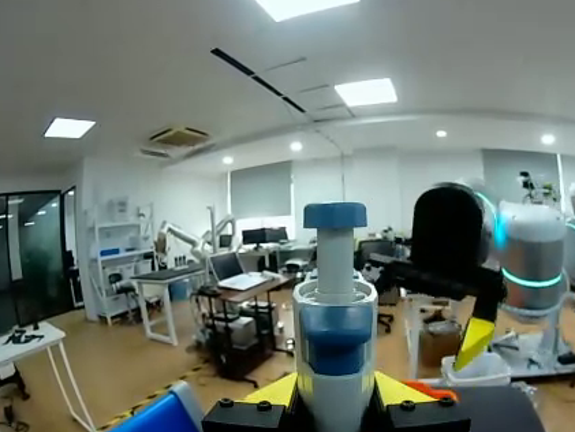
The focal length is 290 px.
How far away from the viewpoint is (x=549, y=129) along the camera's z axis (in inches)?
105.57

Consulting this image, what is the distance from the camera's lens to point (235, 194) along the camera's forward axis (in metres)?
6.62

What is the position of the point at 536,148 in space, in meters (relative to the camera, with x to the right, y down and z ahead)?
(4.253, -1.463, 3.652)

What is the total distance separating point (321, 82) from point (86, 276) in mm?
4374

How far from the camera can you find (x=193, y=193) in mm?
5935

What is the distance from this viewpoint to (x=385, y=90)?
2783 millimetres

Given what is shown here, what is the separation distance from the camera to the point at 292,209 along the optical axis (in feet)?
19.58

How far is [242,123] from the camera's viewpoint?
152.98 inches

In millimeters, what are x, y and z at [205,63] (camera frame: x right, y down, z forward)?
(-744, -1336, 2205)

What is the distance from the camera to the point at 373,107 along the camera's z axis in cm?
339.3

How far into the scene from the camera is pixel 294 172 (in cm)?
597.5

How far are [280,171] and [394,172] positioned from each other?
2.35 meters

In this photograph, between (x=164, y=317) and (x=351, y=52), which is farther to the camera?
(x=164, y=317)

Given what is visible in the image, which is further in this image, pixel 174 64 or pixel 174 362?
pixel 174 362

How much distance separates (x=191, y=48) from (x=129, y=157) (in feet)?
10.87

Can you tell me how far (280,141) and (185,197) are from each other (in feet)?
7.94
